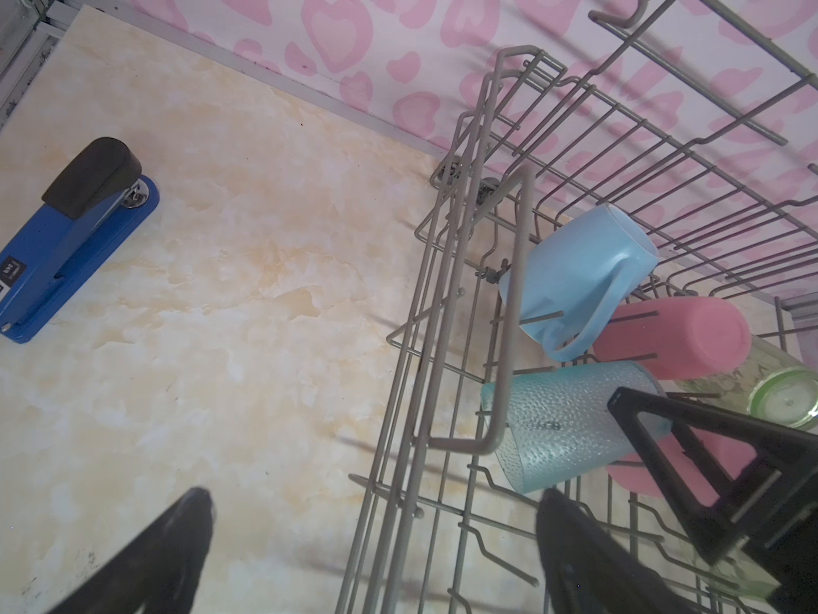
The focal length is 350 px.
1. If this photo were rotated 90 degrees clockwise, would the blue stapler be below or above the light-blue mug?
above
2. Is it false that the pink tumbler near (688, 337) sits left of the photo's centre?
yes
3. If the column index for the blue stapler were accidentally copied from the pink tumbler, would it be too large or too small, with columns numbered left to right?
too large
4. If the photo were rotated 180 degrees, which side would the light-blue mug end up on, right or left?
left
